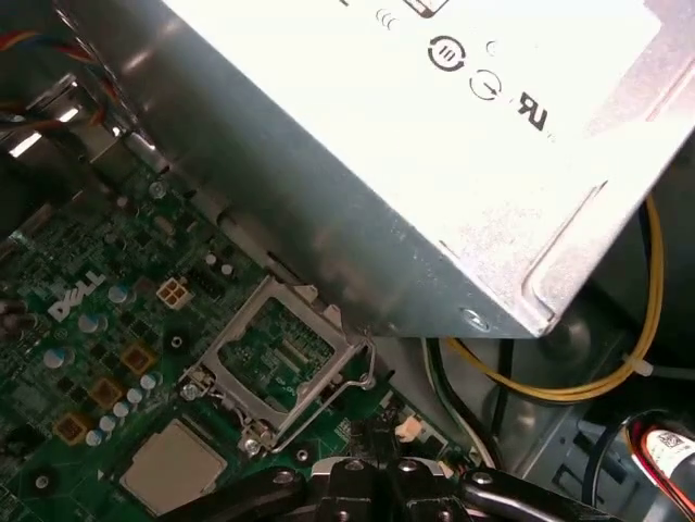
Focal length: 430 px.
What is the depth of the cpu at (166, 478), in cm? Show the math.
Physical size ≈ 3.4 cm
Opposite edges: (143, 503), (204, 439)
Size in the image = √((204 - 143)² + (503 - 439)²) = 88 px
Distance from the camera = focal length · physical size / size in the image = 430 · 3.4 / 88 = 16.6 cm
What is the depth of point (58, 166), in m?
0.166
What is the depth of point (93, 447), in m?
0.178
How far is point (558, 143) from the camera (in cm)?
7.2
